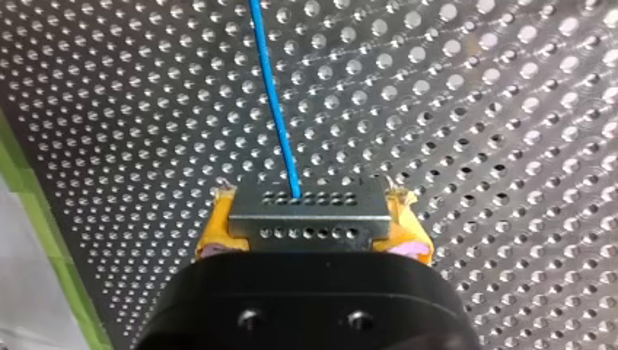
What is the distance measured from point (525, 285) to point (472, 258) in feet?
0.126

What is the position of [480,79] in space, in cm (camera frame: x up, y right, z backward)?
(6.3, 9.9, -25.7)

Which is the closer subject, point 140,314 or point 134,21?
point 134,21

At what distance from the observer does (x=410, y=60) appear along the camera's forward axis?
267mm

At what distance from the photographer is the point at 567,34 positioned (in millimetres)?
232

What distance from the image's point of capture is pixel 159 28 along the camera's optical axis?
1.062 ft

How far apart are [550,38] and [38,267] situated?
21.99 inches

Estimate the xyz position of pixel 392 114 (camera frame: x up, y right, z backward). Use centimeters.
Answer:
(4.7, 5.3, -28.5)

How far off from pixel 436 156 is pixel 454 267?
0.086 m

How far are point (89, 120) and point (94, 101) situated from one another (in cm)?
2.1

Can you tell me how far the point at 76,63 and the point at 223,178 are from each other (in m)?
0.157

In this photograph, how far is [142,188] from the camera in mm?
400

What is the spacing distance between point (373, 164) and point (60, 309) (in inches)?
17.92

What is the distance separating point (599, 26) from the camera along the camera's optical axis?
226 millimetres

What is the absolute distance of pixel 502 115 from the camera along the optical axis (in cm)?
26.0

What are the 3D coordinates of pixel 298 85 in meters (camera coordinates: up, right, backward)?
(0.070, -0.009, -0.300)

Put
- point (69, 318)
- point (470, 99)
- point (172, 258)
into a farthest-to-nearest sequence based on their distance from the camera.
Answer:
1. point (69, 318)
2. point (172, 258)
3. point (470, 99)

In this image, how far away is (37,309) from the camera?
56.2 cm

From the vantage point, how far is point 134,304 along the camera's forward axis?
47.5cm

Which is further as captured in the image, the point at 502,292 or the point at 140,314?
the point at 140,314

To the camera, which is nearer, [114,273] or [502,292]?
[502,292]

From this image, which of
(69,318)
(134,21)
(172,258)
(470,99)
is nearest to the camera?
(470,99)

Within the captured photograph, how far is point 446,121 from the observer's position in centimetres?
27.4
